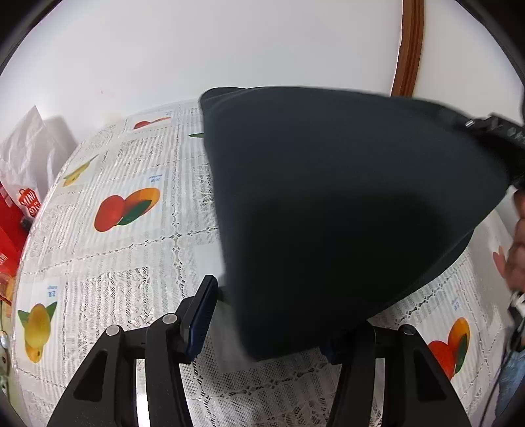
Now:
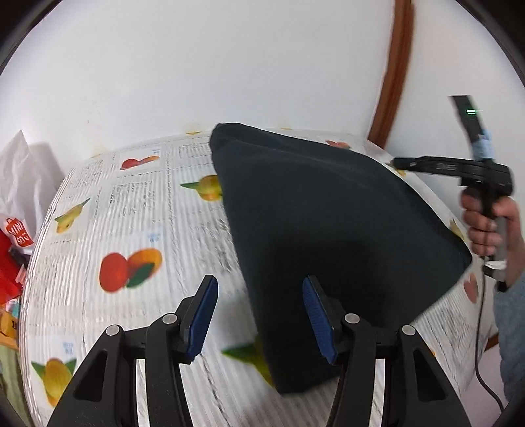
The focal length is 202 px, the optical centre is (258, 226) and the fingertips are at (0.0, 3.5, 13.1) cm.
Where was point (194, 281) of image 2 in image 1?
[188, 215]
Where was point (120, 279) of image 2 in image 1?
[115, 218]
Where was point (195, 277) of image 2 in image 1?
[191, 211]
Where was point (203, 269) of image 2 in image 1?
[200, 203]
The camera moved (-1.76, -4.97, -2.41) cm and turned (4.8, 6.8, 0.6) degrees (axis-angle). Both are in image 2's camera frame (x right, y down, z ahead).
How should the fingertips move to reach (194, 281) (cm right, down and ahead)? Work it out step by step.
In image 1: (188, 215)
Lens distortion: too large to triangulate
Depth ≈ 18.6 cm
Right of the camera ≈ -6.3 cm
Down from the camera ≈ 5.4 cm
From the fingertips = (right, down, depth) − fingertips = (-6.3, 5.4, 18.6) − (0.0, 3.5, 13.1) = (-6.3, 1.9, 5.5) cm
Would the fingertips close on that exact spot? no
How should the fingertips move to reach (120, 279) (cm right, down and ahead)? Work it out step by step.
In image 1: (115, 218)
Lens distortion: noticeable, but triangulation still works here
With the camera's turn undone = (115, 218) rotated by (-4.8, -6.8, -0.6) degrees = (75, 237)
Shift in x = 75 − 120 = -45 px
Pixels from centre = 75 − 258 = -183 px
Depth = (focal length × move right − pixels from centre × move ahead) / shift = (202 × (-1.76) − (-183) × (-2.41)) / (-45) = (-355.52 − 441.03) / (-45) = -796.55 / (-45) = 17.7 cm
Right of the camera ≈ -15.0 cm
Down from the camera ≈ 5.8 cm
From the fingertips = (right, down, depth) − fingertips = (-15.0, 5.8, 17.7) − (0.0, 3.5, 13.1) = (-15.0, 2.3, 4.6) cm
Would the fingertips close on that exact spot? no
